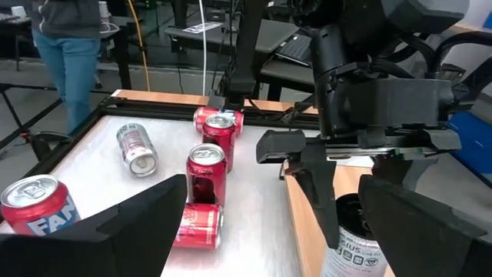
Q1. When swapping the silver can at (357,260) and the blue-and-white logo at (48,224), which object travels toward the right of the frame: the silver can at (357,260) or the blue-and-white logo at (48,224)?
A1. the blue-and-white logo

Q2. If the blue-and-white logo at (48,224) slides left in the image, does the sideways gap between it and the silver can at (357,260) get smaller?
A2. no

